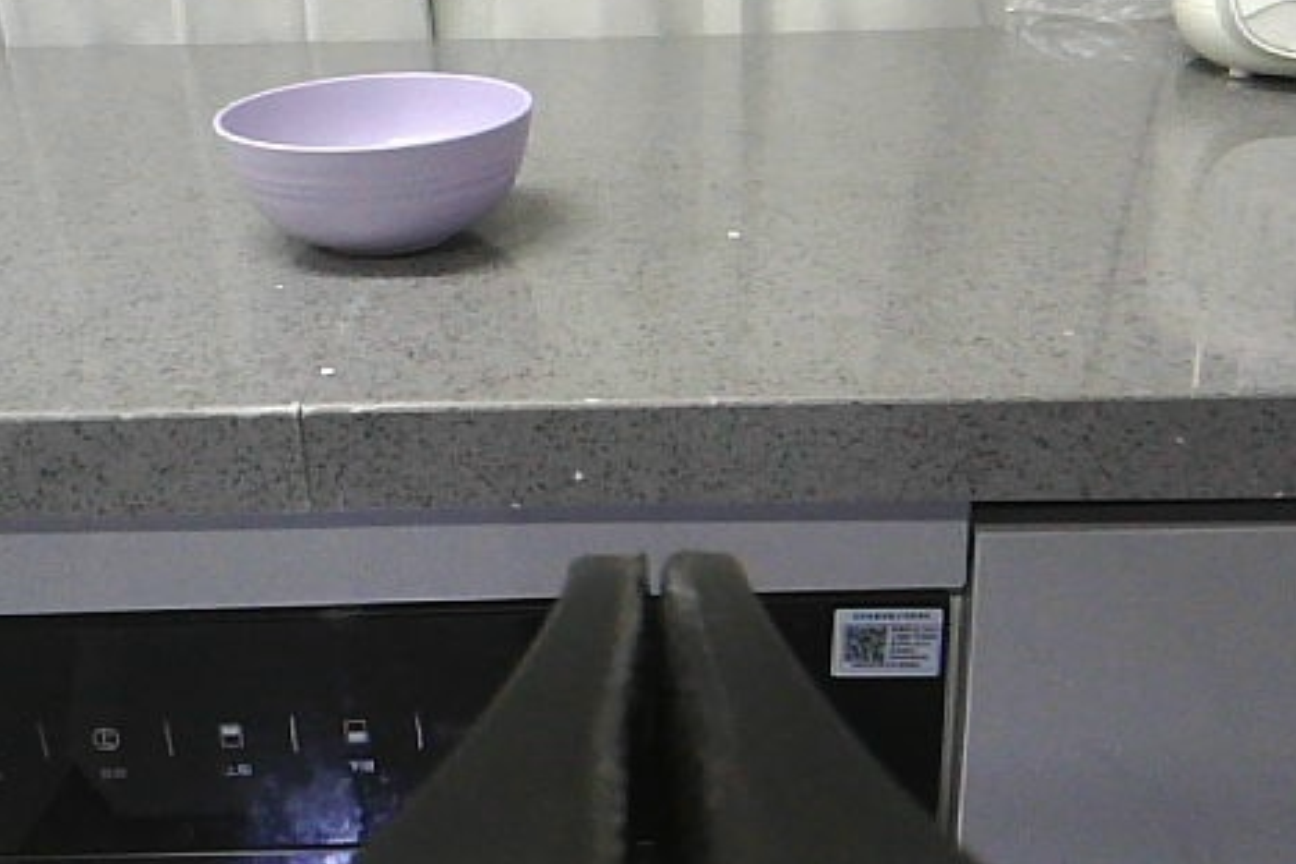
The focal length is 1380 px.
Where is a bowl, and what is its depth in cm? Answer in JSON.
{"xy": [366, 164], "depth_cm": 53.0}
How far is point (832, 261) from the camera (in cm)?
56.7
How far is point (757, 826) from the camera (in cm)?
7.7
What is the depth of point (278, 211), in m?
0.560
